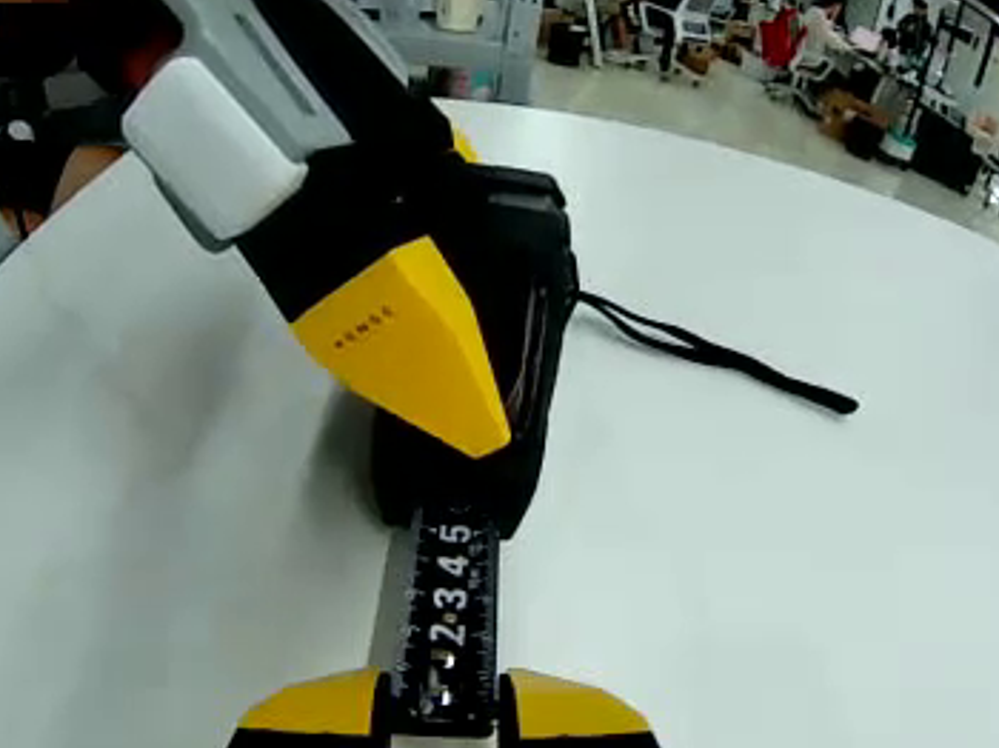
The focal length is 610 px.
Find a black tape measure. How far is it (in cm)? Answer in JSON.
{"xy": [446, 675], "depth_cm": 11.7}
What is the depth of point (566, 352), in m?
0.241
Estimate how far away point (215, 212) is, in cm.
9.9
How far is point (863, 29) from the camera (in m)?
3.568
